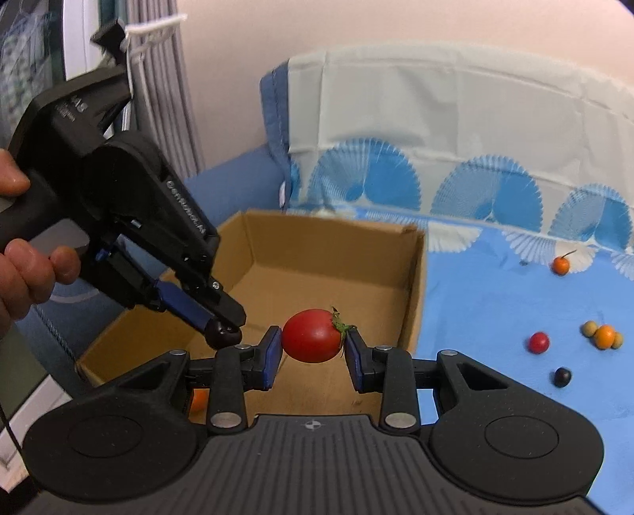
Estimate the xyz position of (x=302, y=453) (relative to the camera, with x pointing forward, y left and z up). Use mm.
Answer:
(48, 2, -35)

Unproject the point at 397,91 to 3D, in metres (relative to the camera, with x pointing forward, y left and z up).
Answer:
(0.550, -0.181, 0.378)

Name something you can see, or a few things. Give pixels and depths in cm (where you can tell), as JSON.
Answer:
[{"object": "glossy red tomato", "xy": [311, 336], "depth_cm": 12.6}, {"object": "box", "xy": [412, 285]}]

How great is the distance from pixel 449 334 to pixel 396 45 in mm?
606

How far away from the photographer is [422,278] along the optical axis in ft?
0.94

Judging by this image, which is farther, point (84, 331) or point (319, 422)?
point (84, 331)

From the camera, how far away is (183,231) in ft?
0.46

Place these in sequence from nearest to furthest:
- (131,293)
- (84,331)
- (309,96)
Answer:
(131,293), (84,331), (309,96)

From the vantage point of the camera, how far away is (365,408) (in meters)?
0.28

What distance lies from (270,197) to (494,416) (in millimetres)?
632

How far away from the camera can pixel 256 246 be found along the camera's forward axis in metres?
0.48

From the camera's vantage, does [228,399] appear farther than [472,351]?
No

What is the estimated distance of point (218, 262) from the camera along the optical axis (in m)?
0.42

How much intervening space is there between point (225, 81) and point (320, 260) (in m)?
0.79

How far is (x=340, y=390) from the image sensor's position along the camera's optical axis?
299 millimetres

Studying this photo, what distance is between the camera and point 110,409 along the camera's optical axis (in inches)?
2.04

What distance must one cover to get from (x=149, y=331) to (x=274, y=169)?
487 millimetres

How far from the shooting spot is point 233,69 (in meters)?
0.81
